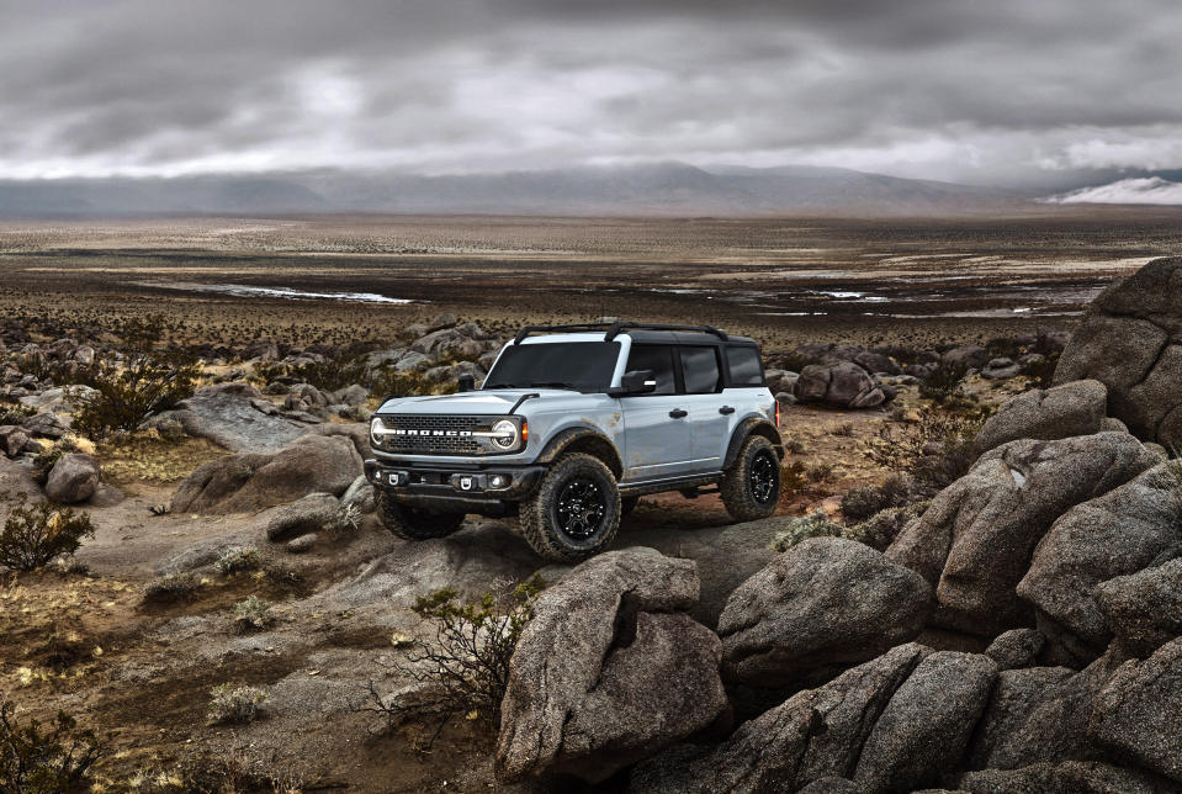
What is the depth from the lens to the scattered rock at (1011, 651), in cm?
599.6
